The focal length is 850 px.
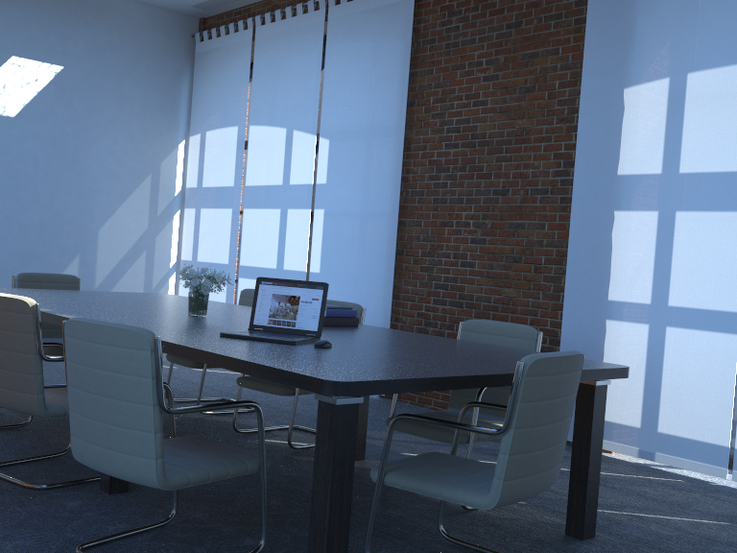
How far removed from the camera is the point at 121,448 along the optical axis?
303cm

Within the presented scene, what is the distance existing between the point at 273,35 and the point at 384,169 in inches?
94.7

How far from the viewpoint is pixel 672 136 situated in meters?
5.58

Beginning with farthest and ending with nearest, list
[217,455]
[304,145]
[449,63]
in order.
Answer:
[304,145] → [449,63] → [217,455]

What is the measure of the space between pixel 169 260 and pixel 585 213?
584 centimetres

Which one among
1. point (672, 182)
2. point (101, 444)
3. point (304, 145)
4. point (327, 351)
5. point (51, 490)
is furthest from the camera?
point (304, 145)

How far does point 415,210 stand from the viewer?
746cm

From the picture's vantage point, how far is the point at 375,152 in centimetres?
777

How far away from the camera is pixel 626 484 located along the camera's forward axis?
502 cm

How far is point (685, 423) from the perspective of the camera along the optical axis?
541 cm

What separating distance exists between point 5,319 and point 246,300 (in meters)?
2.87

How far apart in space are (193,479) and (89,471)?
64.6 inches

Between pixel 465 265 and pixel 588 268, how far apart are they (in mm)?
1237

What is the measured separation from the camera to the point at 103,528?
360 centimetres

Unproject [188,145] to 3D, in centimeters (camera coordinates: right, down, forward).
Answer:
(-219, -159, 1041)

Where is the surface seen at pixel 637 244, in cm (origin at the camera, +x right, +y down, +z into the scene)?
(182, -22, 573)

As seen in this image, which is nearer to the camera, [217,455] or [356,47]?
[217,455]

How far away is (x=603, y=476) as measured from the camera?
5.18m

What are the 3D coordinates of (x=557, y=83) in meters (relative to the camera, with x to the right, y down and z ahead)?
(1.42, -1.45, 6.38)

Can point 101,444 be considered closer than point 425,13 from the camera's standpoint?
Yes

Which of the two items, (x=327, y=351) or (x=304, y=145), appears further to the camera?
(x=304, y=145)

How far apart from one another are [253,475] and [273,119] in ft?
17.0

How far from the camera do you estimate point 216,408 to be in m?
3.13
